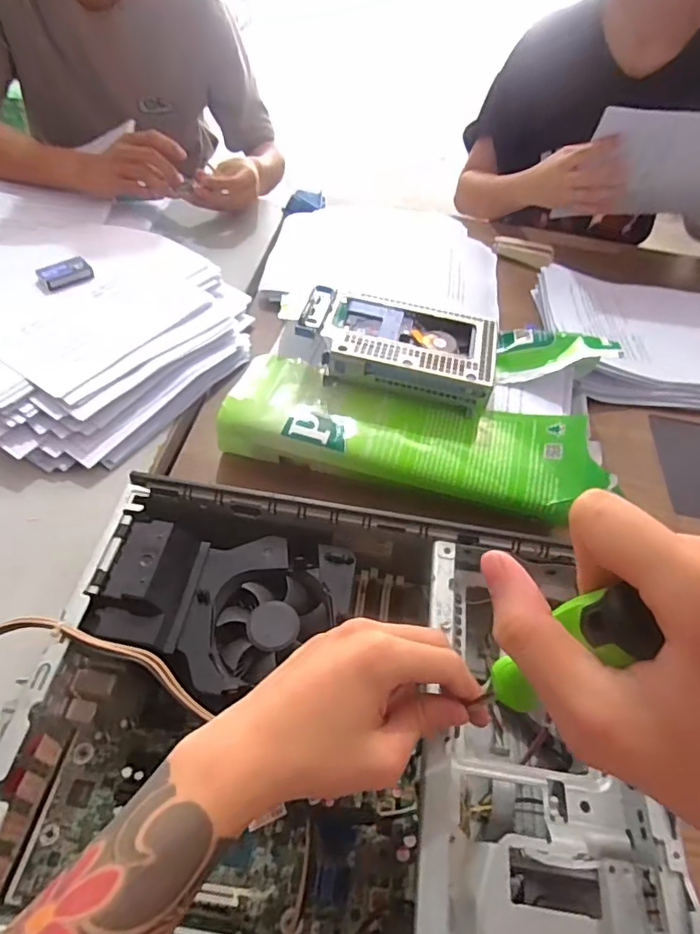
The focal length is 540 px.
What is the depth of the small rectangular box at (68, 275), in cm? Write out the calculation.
Endpoints: (37, 283), (90, 266)
Physical size: about 6.2 cm
Size in pixels = sqrt((90 - 37)^2 + (283 - 266)^2) = 56 px
Depth = focal length * physical size / size in pixels = 540 * 6.2 / 56 = 59.8 cm
